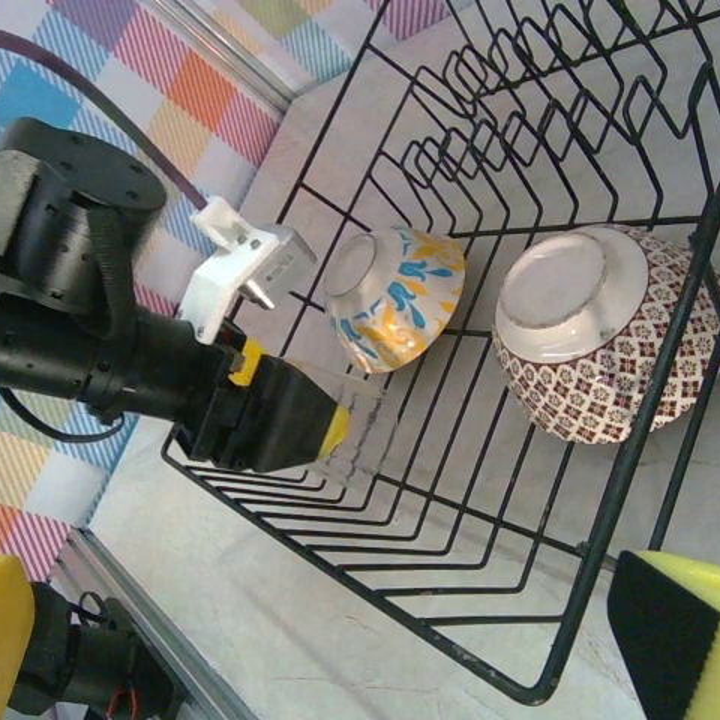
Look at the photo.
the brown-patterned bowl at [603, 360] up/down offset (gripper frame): 1.6 inches down
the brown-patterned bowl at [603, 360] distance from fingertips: 8.4 inches
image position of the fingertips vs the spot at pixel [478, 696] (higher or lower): higher
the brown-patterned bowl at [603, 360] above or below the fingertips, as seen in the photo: above
